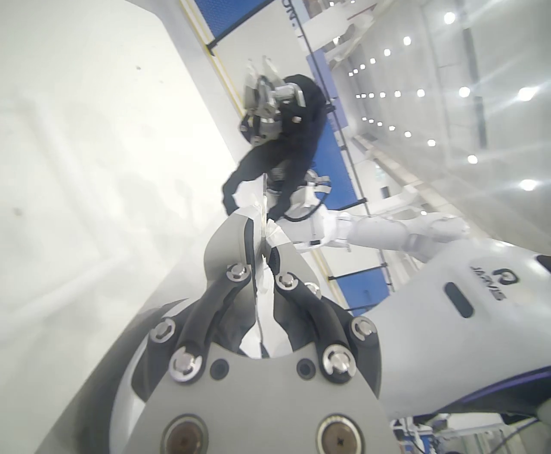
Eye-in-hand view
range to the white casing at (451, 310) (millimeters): 332
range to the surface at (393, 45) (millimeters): 4546
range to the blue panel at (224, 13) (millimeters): 2235
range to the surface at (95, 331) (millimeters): 252
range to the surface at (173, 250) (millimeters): 415
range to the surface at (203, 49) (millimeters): 2456
